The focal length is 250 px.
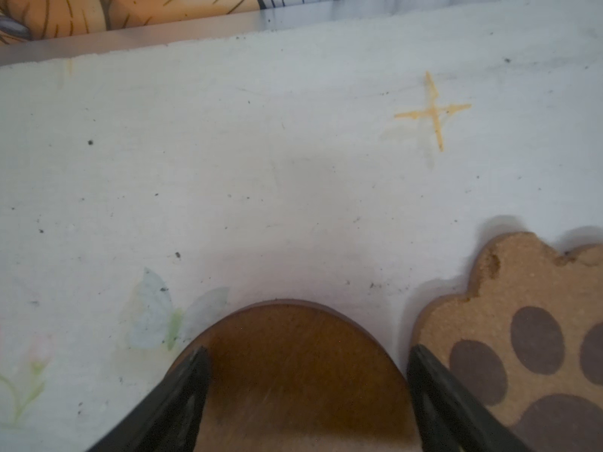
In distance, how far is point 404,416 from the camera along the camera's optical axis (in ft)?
0.311

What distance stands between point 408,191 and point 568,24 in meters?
0.111

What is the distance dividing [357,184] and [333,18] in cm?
8.8

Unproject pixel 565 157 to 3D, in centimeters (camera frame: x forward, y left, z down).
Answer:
(11.0, -12.0, -2.9)

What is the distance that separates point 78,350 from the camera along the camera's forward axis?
0.118 meters

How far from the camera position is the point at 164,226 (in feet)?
0.395

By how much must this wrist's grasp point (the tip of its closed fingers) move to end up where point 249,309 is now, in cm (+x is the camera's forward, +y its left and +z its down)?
(0.8, 2.3, -1.7)

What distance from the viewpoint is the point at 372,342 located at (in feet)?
0.325

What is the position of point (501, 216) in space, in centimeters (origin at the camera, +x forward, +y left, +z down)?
(11.0, -8.9, -0.4)

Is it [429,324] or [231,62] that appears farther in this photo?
[231,62]

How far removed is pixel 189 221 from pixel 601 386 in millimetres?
181

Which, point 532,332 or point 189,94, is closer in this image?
point 532,332

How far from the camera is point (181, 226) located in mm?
120

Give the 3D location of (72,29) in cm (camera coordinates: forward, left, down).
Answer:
(15.2, 13.5, -10.9)

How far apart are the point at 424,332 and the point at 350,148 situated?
0.081m

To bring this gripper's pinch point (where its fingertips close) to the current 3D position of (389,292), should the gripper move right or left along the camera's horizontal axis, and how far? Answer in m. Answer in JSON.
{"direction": "right", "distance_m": 0.036}

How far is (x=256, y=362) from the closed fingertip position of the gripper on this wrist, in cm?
2.1

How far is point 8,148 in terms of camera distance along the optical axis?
0.130 m

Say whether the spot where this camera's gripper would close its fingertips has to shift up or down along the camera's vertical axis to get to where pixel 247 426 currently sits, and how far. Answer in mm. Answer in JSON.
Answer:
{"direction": "down", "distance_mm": 23}

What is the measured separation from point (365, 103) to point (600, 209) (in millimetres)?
112

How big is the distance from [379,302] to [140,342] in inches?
4.18

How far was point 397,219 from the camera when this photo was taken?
11.3 centimetres

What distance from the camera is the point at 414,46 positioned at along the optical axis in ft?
0.393

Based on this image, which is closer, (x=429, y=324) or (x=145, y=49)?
(x=429, y=324)

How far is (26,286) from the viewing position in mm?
123
